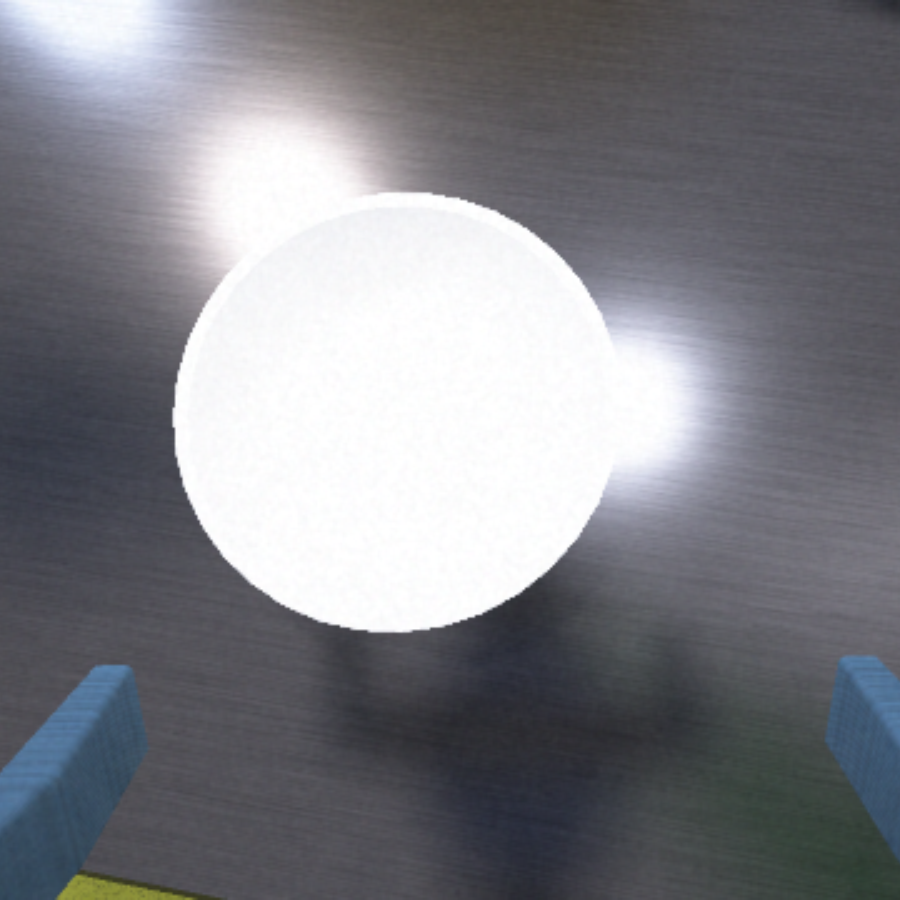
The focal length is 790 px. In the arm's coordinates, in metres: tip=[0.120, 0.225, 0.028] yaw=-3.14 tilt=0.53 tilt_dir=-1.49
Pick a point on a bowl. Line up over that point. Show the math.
Bowl: pixel (396, 411)
Where the gripper would land: (498, 663)
Offset right in the picture: about -0.021 m
Offset up in the picture: about 0.054 m
Picture right, in the arm's axes = (cos(yaw), sin(yaw)) = (cos(-3.14), sin(-3.14)) = (-1.000, -0.002)
Picture up, in the arm's axes = (-sin(yaw), cos(yaw)) = (0.002, -1.000)
Move = offset right * picture right + offset up * picture up = -0.021 * (-1.000, -0.002) + 0.054 * (0.002, -1.000) = (0.021, -0.054) m
Target = tip + move = (0.120, 0.225) + (0.021, -0.054) = (0.141, 0.171) m
Distance to move = sqrt(0.021^2 + (-0.054)^2) = 0.058 m
Lined up already (within 0.02 m)? 0.058 >= 0.02, so no
